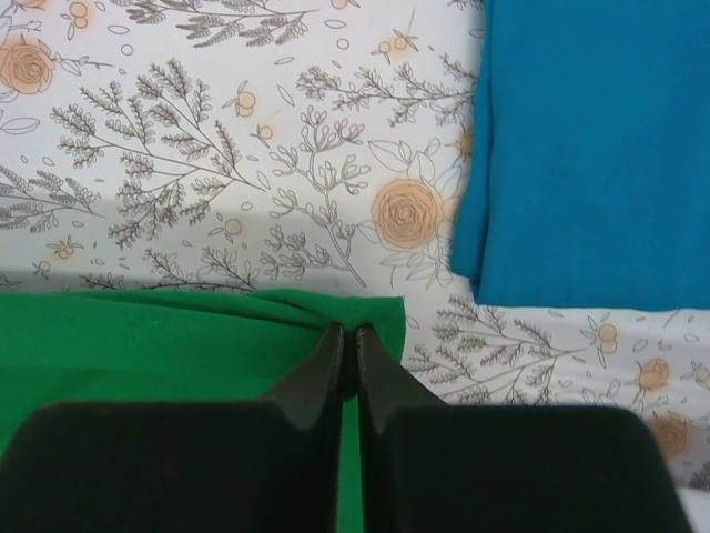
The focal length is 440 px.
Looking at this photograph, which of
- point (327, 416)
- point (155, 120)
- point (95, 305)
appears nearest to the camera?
point (327, 416)

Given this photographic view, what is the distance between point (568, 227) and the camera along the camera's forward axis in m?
0.220

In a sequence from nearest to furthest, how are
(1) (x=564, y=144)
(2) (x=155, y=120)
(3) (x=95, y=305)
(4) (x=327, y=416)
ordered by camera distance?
(4) (x=327, y=416), (3) (x=95, y=305), (1) (x=564, y=144), (2) (x=155, y=120)

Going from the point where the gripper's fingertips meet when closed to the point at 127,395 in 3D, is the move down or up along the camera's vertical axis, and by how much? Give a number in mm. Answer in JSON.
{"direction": "down", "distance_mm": 43}

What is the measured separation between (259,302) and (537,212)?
0.472 ft

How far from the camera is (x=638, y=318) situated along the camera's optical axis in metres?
0.252

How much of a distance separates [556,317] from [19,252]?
1.004 feet

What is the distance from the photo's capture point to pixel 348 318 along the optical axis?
0.149 meters

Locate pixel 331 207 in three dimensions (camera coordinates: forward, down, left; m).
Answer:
(0.243, -0.036, 0.013)

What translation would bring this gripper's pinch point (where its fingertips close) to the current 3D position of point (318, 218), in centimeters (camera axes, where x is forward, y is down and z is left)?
(9.4, -4.9, 1.9)

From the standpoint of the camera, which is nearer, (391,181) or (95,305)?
(95,305)

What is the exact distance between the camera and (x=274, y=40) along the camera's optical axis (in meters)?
0.236

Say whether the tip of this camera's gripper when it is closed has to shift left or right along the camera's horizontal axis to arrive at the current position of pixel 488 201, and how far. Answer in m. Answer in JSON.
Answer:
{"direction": "right", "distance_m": 0.071}

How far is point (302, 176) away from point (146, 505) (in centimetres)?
22.4

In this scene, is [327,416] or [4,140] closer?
[327,416]

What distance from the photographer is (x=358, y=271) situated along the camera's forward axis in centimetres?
24.6

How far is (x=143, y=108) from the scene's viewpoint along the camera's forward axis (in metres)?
0.237

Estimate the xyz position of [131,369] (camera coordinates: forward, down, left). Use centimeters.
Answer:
(20.0, 4.5, 10.4)

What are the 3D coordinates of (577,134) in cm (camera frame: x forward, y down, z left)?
(21.6, -6.8, -11.1)

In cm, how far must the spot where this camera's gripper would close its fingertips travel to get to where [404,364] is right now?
11.2

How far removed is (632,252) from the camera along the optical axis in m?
0.221

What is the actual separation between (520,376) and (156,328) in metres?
0.197

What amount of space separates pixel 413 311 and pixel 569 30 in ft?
0.535

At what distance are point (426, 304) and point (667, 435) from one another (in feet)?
0.547

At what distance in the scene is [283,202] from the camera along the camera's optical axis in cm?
24.3

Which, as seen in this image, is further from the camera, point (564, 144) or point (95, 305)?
point (564, 144)

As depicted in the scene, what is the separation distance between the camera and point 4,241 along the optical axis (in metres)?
0.240
